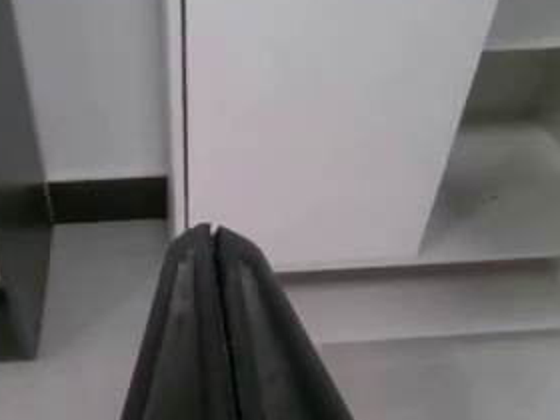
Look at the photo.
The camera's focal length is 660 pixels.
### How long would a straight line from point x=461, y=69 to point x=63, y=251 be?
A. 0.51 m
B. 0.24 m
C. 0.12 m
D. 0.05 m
A. 0.51 m

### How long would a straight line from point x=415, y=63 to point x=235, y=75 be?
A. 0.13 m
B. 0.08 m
A. 0.13 m

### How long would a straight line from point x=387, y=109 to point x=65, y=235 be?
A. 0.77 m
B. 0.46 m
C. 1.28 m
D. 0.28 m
B. 0.46 m

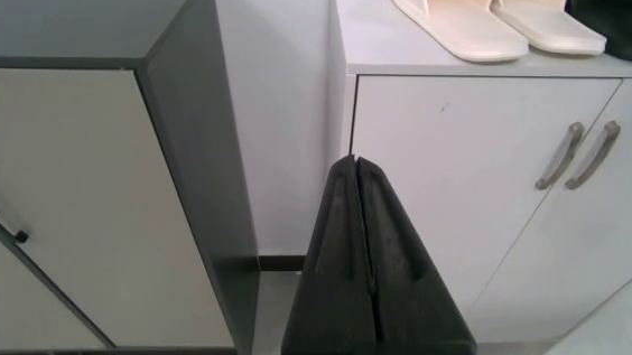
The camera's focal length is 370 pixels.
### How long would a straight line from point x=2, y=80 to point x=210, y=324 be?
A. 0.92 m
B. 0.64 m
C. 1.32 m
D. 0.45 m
D. 0.45 m

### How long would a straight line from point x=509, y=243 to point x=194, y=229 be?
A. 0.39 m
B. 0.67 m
A. 0.39 m

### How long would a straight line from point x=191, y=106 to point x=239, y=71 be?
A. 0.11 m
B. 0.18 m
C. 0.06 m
B. 0.18 m

